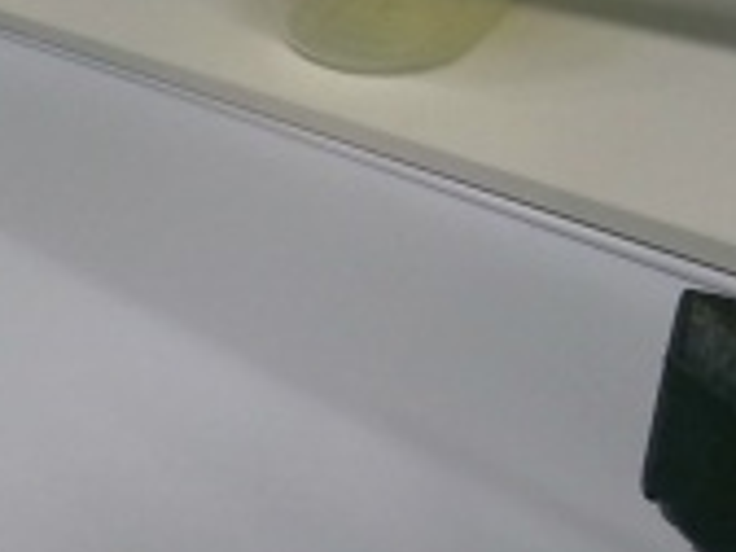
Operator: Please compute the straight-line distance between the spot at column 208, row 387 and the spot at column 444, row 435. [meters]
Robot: 0.061
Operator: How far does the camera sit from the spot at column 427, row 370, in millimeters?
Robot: 244
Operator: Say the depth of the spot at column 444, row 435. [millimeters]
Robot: 230
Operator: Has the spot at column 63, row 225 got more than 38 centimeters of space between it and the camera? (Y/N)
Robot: N.
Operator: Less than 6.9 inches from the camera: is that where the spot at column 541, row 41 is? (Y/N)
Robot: N.
